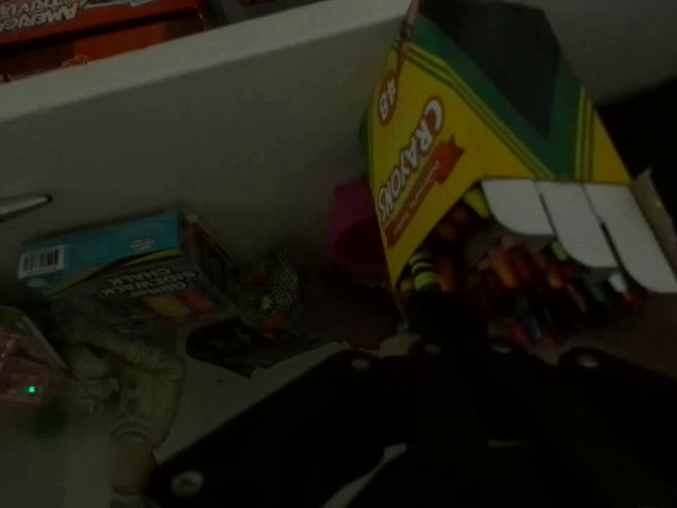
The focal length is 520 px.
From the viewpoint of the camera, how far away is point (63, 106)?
20.4 centimetres

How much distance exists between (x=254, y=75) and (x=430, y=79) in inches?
2.88

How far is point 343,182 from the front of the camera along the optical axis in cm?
27.4

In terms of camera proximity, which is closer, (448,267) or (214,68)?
(448,267)

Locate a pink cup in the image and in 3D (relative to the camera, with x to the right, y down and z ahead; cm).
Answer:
(350, 229), at (0.6, -1.2, 26.3)

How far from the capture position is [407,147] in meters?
0.183

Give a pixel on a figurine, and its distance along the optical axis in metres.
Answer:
(139,382), 0.370 metres

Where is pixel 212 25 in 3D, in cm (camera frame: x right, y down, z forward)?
(-10.0, -18.1, 41.4)

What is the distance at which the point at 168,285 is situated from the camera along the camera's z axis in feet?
0.927

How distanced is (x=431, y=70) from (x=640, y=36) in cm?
11.3

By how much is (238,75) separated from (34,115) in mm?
82

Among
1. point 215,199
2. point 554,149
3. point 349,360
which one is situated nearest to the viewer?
point 349,360

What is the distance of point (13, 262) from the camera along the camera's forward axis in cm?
28.4

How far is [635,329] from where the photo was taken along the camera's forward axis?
0.520 ft

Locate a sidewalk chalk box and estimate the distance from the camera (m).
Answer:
[125, 262], 0.257 m

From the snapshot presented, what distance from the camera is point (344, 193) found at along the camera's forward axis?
271 millimetres

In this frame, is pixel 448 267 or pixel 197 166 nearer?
pixel 448 267

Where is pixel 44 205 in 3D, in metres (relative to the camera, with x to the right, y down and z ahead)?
(-0.139, -0.023, 0.248)

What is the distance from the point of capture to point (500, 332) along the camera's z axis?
183mm

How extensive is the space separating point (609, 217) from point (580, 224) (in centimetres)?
1.1
